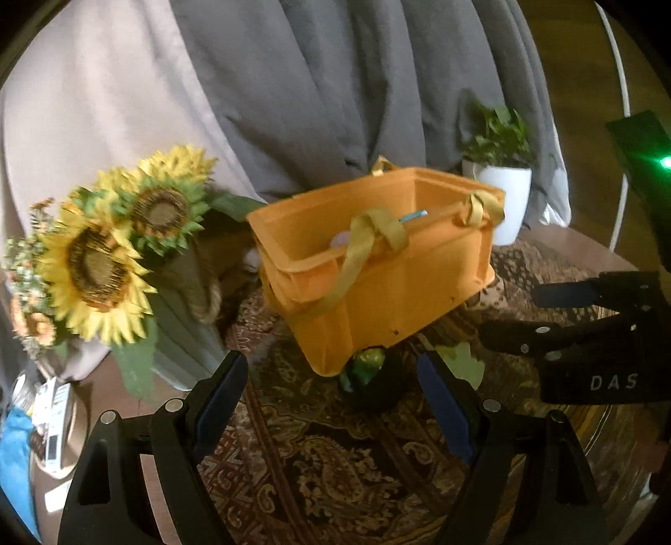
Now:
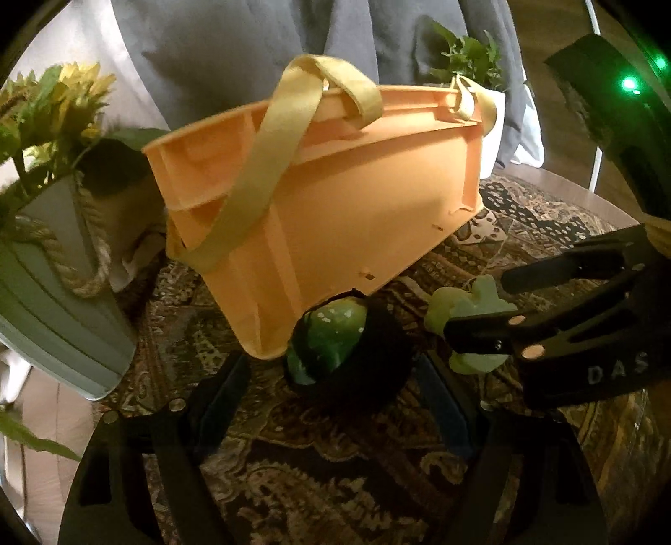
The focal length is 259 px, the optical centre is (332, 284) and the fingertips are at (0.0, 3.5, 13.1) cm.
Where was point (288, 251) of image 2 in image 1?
[348, 320]
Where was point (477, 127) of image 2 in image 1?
[488, 224]
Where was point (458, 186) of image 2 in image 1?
[473, 265]
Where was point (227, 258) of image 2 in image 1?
[312, 321]
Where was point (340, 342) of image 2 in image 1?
[368, 372]
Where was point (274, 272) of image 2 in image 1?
[338, 330]
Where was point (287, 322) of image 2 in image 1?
[342, 357]
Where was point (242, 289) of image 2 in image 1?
[318, 336]
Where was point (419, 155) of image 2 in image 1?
[438, 253]
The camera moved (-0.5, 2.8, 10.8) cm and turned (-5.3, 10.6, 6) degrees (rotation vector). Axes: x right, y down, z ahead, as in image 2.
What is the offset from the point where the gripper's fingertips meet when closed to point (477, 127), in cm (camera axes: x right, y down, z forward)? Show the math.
Match in image 1: (488, 224)
Lens distortion: too large to triangulate
Estimated depth ≈ 17.6 cm
Right of the camera ≈ 13.2 cm
Down from the camera ≈ -14.4 cm
From the fingertips = (right, down, depth) - fingertips = (13.2, -14.4, 17.6) - (0.0, 3.5, 13.1) = (13.2, -17.9, 4.5) cm
If I closed now, would that point be between the fingertips? no
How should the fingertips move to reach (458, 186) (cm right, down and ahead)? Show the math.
Match in image 1: (473, 265)
Lens distortion: too large to triangulate
Estimated depth ≈ 22.7 cm
Right of the camera ≈ 12.8 cm
Down from the camera ≈ -10.0 cm
From the fingertips = (right, down, depth) - fingertips = (12.8, -10.0, 22.7) - (0.0, 3.5, 13.1) = (12.8, -13.5, 9.6) cm
If I closed now, would that point be between the fingertips? no
